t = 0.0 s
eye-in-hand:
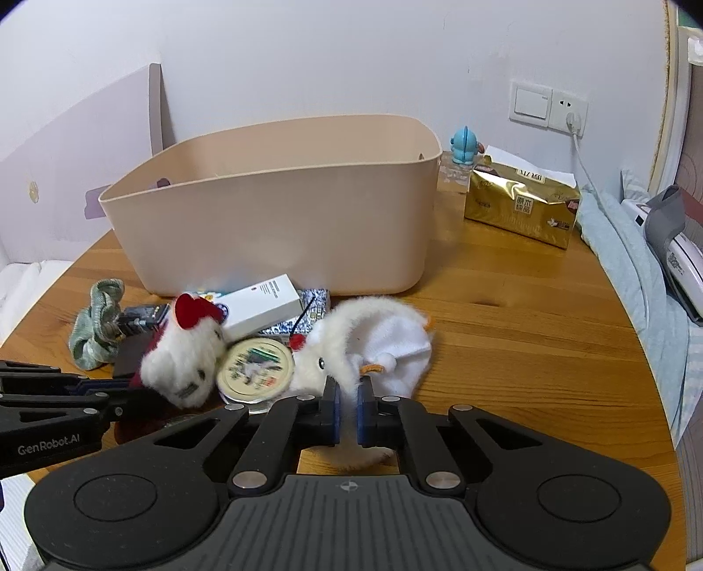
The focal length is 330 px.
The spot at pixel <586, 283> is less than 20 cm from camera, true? no
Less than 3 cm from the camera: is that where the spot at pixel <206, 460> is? no
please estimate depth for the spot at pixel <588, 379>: 19.3 cm
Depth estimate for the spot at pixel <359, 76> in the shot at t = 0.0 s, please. 52.6 cm
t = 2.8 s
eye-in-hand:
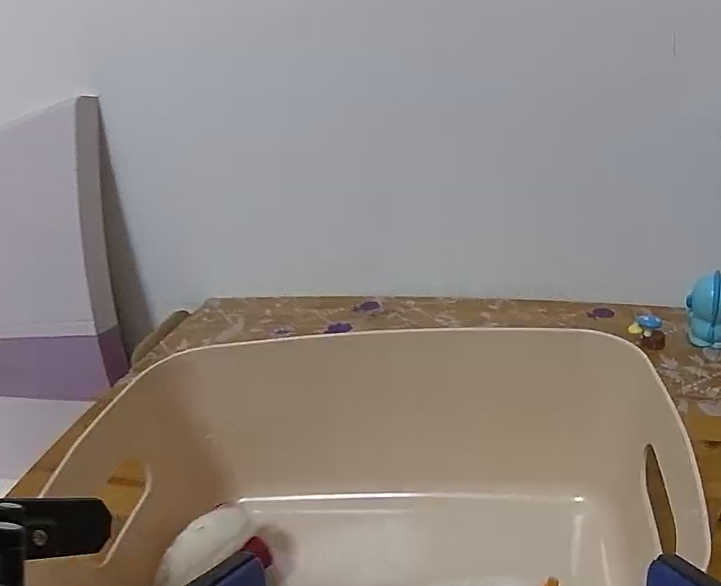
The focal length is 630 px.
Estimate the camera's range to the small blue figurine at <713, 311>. 49.7 cm
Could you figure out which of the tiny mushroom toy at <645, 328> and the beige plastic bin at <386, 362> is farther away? the tiny mushroom toy
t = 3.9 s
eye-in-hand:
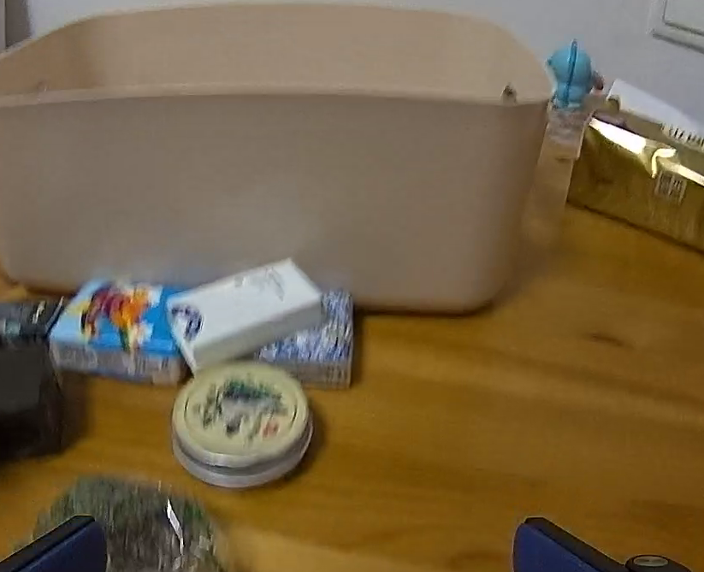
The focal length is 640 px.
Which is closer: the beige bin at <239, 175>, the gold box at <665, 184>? the beige bin
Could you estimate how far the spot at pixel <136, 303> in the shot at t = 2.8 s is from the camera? 84.0 cm
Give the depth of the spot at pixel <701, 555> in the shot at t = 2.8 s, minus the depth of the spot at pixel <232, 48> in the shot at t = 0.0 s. -32.7 cm
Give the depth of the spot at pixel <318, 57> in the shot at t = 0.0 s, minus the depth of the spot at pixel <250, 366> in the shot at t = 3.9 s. 25.7 cm
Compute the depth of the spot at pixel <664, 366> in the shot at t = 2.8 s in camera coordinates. 49.8 cm
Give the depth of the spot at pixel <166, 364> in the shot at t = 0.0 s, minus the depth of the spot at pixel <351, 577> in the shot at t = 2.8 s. -16.9 cm
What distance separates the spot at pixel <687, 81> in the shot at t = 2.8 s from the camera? 51.0 cm
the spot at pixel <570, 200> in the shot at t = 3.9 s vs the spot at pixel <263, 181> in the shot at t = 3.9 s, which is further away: the spot at pixel <570, 200> in the shot at t = 3.9 s
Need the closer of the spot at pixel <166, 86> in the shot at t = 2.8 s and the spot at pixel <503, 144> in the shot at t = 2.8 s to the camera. the spot at pixel <503, 144> in the shot at t = 2.8 s
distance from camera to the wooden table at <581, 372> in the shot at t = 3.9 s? 29.0 cm
